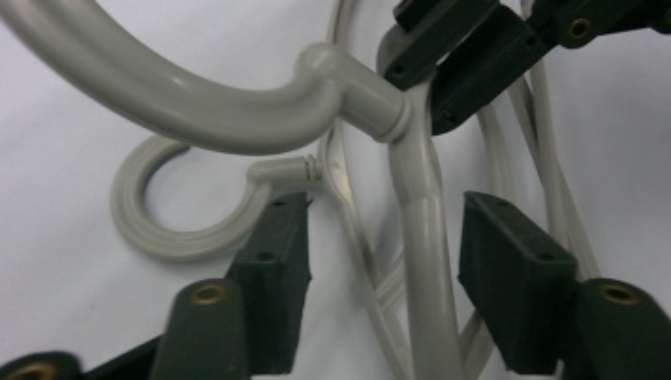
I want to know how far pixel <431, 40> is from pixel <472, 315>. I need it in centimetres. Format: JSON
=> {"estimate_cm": 12.1}
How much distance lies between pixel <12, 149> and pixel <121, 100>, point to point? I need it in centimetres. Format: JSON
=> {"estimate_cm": 14.9}
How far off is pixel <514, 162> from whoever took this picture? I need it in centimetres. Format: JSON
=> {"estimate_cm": 21.2}
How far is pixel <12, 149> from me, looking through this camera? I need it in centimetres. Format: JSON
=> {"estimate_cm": 17.5}
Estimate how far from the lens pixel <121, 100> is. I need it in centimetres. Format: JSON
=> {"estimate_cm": 6.5}
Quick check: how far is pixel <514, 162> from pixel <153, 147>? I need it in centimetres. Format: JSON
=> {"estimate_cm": 17.7}
